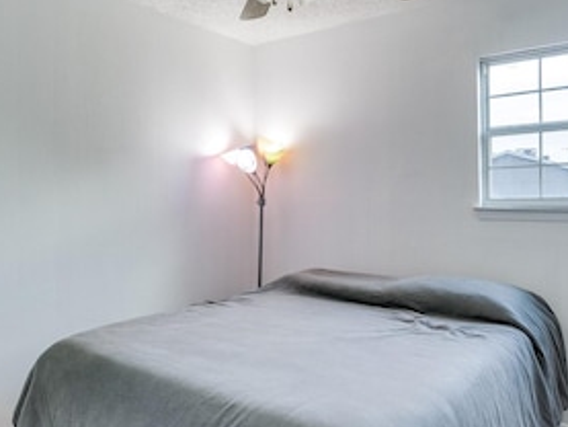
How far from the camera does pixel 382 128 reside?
3.56 meters

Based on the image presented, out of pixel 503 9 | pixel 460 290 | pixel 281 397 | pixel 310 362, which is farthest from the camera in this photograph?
pixel 503 9

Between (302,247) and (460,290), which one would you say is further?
(302,247)

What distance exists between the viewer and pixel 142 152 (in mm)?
3387

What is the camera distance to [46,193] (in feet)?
9.51

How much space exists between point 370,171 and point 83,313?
1.96 metres

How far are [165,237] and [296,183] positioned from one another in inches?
40.7

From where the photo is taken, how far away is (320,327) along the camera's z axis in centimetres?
235

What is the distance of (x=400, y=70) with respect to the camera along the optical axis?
3477 mm

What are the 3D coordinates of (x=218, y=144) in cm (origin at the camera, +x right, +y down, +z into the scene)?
(-48, -49, 392)

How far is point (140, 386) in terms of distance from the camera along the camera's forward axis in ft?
5.75

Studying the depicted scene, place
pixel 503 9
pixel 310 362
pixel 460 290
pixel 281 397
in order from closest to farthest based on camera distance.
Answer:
pixel 281 397 < pixel 310 362 < pixel 460 290 < pixel 503 9

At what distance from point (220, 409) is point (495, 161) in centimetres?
234

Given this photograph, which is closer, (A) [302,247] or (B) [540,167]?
(B) [540,167]

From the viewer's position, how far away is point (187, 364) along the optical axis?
1.82 m

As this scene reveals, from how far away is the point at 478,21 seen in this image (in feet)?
10.4

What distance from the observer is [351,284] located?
299 cm

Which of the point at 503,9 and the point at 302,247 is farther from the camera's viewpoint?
the point at 302,247

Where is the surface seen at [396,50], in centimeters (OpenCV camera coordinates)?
(70, -103, 349)

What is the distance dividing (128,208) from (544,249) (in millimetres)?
2357

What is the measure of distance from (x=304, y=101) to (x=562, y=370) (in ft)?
7.59

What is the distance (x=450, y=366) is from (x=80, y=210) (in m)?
2.15

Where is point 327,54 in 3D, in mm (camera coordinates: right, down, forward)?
(290, -1099, 3810)
